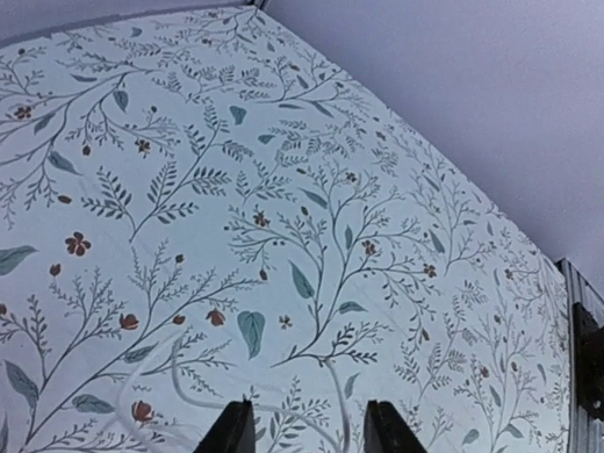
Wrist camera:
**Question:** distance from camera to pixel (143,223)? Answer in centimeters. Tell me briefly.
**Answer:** Pixel (143,223) lies at roughly 25.7 cm from the camera.

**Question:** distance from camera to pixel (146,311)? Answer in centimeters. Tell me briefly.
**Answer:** Pixel (146,311) lies at roughly 22.2 cm from the camera.

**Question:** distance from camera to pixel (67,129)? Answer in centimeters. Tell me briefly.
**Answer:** Pixel (67,129) lies at roughly 26.7 cm from the camera.

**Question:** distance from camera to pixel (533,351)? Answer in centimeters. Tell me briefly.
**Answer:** Pixel (533,351) lies at roughly 39.1 cm from the camera.

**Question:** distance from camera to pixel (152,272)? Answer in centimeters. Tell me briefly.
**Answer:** Pixel (152,272) lies at roughly 23.9 cm from the camera.

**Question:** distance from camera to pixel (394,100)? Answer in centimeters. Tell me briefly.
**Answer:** Pixel (394,100) lies at roughly 63.3 cm from the camera.

